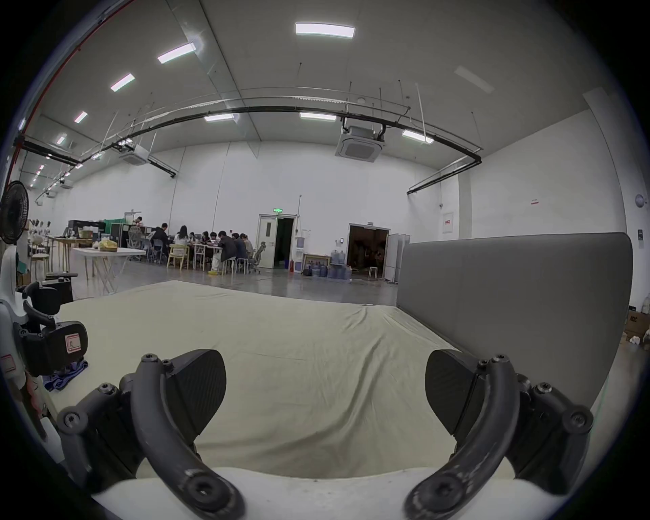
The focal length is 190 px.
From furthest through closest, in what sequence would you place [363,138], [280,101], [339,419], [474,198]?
[474,198] > [280,101] > [363,138] > [339,419]

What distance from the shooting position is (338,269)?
6601mm

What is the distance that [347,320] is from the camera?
1090 millimetres

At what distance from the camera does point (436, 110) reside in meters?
3.729

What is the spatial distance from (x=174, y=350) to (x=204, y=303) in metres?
0.572

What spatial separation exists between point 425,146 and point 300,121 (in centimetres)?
482.1

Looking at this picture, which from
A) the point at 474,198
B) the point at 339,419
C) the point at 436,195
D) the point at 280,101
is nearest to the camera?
the point at 339,419

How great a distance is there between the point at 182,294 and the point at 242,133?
6.321m

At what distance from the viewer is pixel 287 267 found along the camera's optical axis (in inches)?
301.00

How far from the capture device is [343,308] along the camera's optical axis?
4.331 ft

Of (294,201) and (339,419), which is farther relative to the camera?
(294,201)

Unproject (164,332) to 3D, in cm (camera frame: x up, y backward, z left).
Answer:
(-29.3, -56.6, 64.9)

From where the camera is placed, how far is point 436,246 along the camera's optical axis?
99.1cm

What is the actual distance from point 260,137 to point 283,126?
4.241 feet

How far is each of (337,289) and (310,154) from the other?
551.1cm

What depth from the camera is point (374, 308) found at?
137.4cm

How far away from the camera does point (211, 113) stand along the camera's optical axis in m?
2.966

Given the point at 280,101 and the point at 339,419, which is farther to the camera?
the point at 280,101

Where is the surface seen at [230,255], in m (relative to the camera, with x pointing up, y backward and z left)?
(0.118, -4.674, 2.476)

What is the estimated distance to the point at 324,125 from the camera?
5.768 m

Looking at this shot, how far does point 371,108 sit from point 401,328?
14.210ft

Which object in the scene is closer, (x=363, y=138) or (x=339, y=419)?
(x=339, y=419)

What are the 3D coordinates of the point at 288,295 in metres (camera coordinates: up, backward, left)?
(-0.690, -3.659, 0.701)
